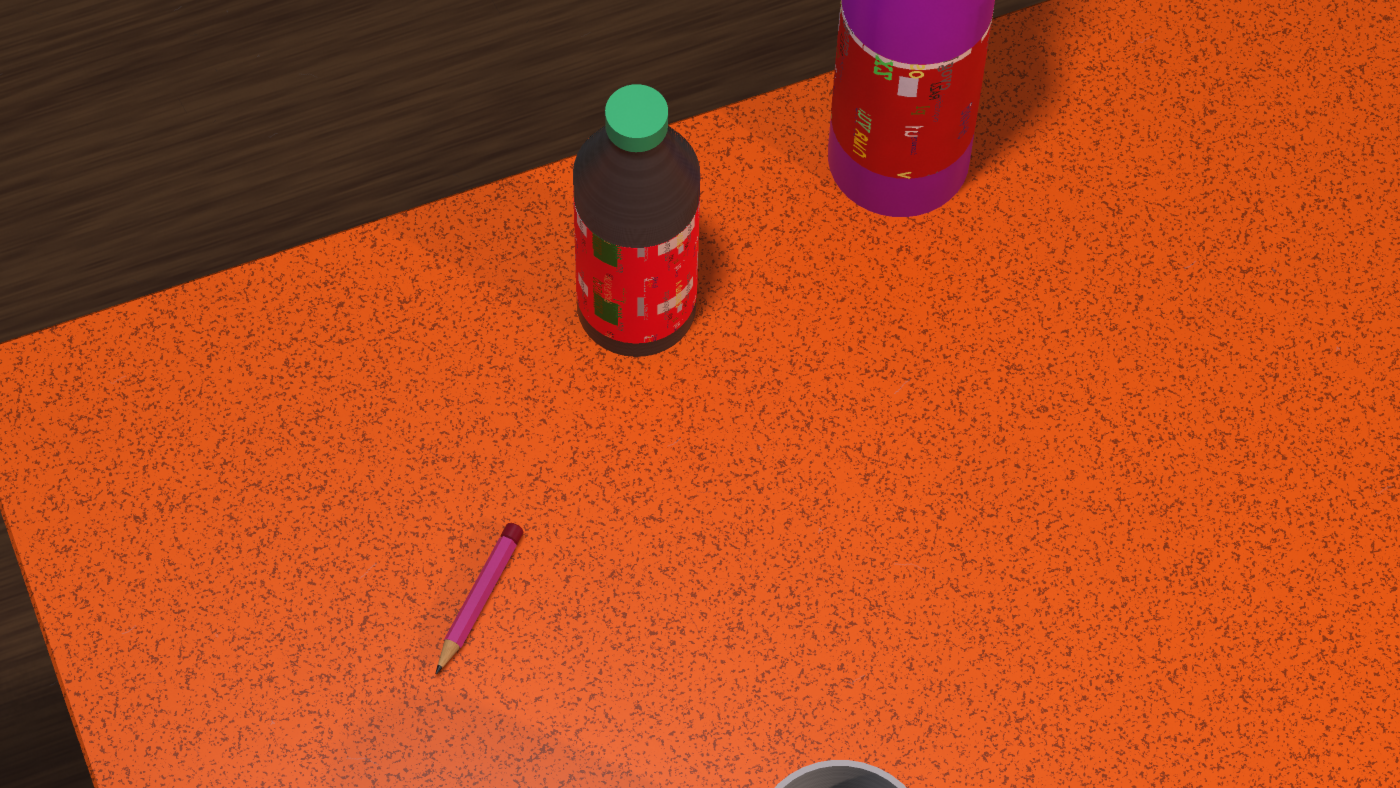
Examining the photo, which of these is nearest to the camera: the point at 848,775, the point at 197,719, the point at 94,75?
the point at 848,775

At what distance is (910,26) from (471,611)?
0.361 m

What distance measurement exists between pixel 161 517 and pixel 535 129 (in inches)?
39.73

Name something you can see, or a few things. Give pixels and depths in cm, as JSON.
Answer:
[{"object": "bottle", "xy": [636, 227], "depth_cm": 180.2}]

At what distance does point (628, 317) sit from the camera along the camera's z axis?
1.883 meters

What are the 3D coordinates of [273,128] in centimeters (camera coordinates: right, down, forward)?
(-32.6, -20.3, 283.3)

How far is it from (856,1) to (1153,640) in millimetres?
351

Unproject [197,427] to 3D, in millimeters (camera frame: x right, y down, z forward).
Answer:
(-257, 17, 1898)

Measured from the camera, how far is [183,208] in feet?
9.185

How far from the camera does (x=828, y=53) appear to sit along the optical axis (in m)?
2.872

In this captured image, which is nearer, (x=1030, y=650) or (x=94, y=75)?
(x=1030, y=650)

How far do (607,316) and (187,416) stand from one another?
0.222 m

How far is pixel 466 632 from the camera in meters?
1.840

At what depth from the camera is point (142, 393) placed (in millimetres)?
1906

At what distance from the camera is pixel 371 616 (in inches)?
72.86

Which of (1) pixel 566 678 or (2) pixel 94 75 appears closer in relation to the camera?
(1) pixel 566 678

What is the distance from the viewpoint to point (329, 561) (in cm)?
186.4

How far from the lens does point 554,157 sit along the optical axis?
111.23 inches
